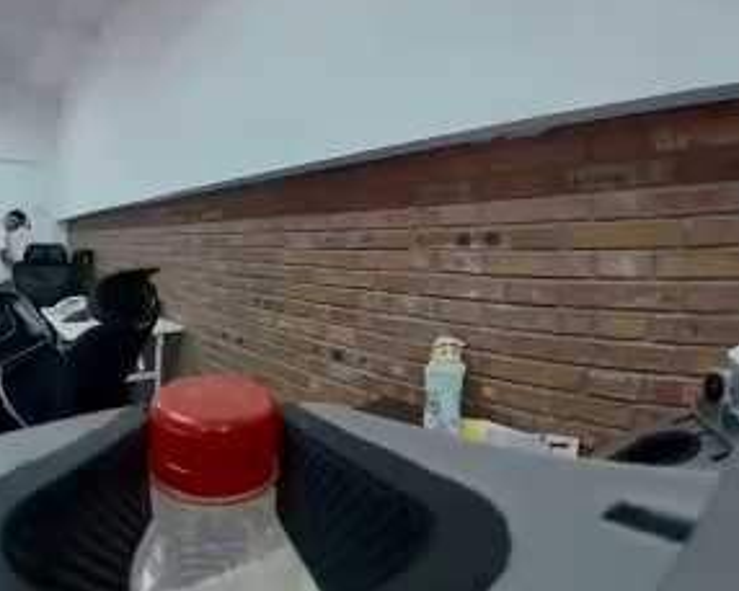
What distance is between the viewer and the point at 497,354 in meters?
0.996

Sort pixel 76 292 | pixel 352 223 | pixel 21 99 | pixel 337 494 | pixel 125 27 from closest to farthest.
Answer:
pixel 337 494, pixel 352 223, pixel 125 27, pixel 76 292, pixel 21 99

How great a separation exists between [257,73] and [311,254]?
0.672m

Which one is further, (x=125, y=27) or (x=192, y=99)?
(x=125, y=27)

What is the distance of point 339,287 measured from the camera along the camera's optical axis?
1251 millimetres

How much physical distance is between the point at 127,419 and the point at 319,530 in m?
0.052

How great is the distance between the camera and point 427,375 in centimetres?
95.6

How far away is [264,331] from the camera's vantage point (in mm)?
1475

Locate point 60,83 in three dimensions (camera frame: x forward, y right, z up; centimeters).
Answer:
(304.1, -336.2, 240.5)

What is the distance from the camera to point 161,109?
1.632m

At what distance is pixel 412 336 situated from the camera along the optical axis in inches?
44.27

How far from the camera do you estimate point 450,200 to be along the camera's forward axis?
40.39 inches

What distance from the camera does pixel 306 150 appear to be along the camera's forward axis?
3.628ft

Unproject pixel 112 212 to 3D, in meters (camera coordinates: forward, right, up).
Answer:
(2.404, -1.856, 0.575)

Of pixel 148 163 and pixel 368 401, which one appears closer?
pixel 368 401

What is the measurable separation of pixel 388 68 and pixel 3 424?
154.2cm

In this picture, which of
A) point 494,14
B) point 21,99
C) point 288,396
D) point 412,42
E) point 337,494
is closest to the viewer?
point 337,494

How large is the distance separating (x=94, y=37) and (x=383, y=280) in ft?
11.325

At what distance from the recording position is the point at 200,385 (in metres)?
0.097

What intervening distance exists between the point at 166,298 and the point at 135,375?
0.479 metres

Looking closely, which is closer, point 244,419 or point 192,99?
point 244,419

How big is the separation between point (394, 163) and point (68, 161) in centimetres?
365.2

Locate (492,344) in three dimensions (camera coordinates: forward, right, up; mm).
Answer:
(1001, 292, -118)
